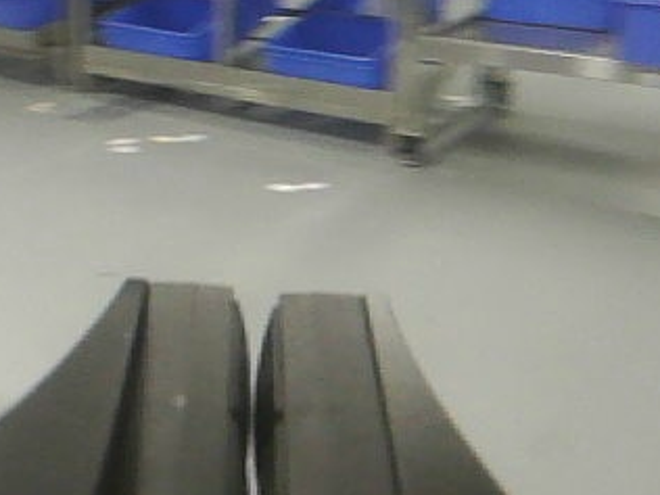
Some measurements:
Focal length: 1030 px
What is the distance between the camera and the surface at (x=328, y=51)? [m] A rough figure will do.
That's 3.34 m.
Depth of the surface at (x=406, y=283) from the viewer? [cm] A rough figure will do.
About 228 cm from the camera.
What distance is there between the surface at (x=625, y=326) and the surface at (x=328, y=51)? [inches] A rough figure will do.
I'd say 61 in.
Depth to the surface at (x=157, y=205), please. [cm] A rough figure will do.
265 cm.
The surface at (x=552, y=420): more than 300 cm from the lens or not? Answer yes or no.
No
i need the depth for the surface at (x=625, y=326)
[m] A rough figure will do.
Depth: 2.11 m.
